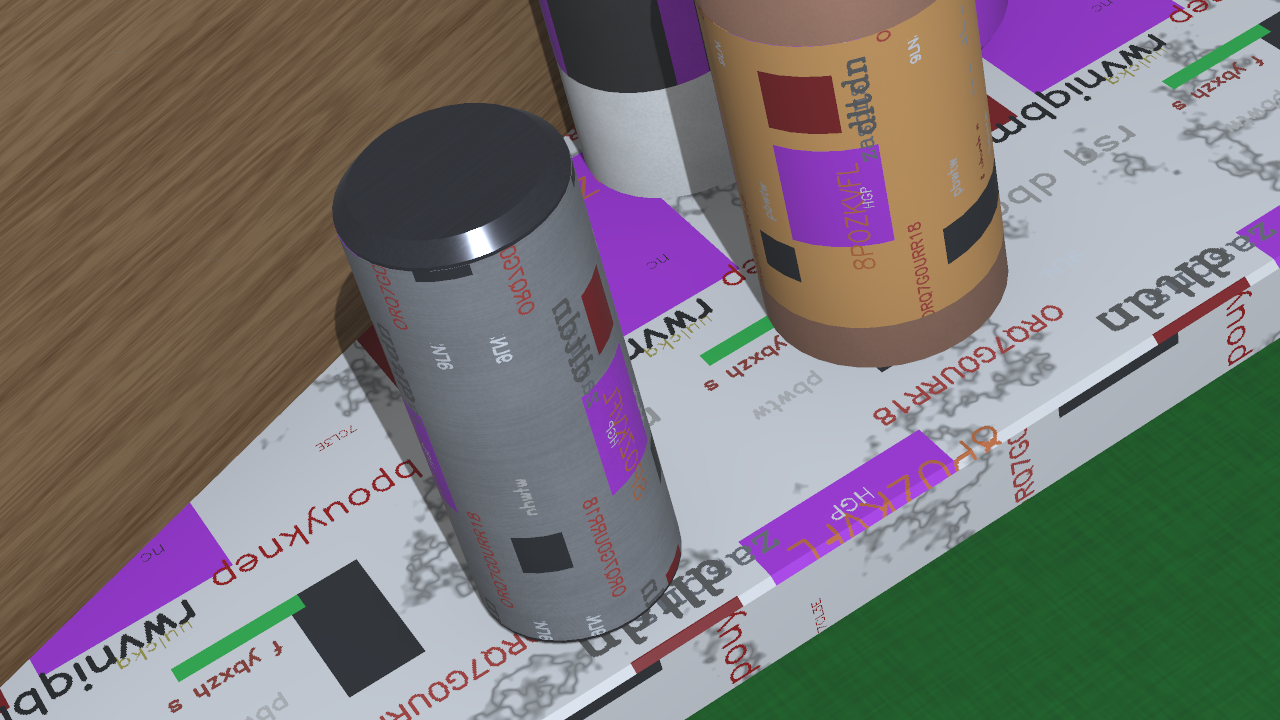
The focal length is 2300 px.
From where the camera sits, does the point at column 430, row 183 lie nearer than the point at column 590, row 80? yep
For this image, is the camera closer to the can at column 512, row 366 or not, when compared with the point at column 593, row 163? yep
What's the z-distance of the point at column 779, row 326 from the camera? Answer in centimeters. About 62.7 cm.
In this image, is the point at column 195, row 107 over 100 cm away from the camera? nope
Can you tell how far the point at column 78, row 716 is from the camera? Answer in centimeters. Close to 58.4 cm.
I'd like to know the distance between the can at column 512, row 366 and the point at column 52, row 277. Answer in centimeters. roughly 13.8 cm
I'd like the distance from the camera to the point at column 52, row 277. Answer in centimeters. 56.7 cm or so.
